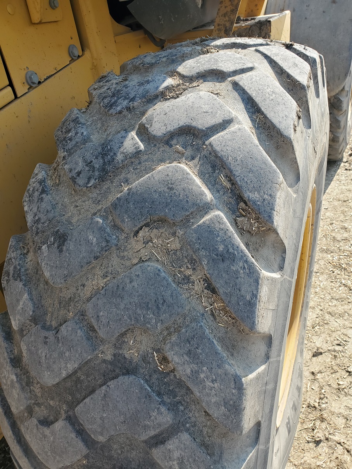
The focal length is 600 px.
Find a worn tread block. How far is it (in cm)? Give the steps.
Pixel: (228, 266)
Edges: (204, 218), (257, 326)
Size in the image = √((257 - 204)² + (326 - 218)²) = 120 px
True size ≈ 19.6 cm
Distance = focal length · true size / size in the image = 600 · 19.6 / 120 = 98.0 cm
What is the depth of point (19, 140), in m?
1.149
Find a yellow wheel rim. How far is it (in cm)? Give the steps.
Pixel: (297, 307)
Edges: (278, 425), (314, 187)
Size in the image = √((314 - 278)² + (425 - 187)²) = 241 px
True size ≈ 57.1 cm
Distance = focal length · true size / size in the image = 600 · 57.1 / 241 = 142.2 cm
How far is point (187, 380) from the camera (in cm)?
94.9
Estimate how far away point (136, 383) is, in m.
0.955
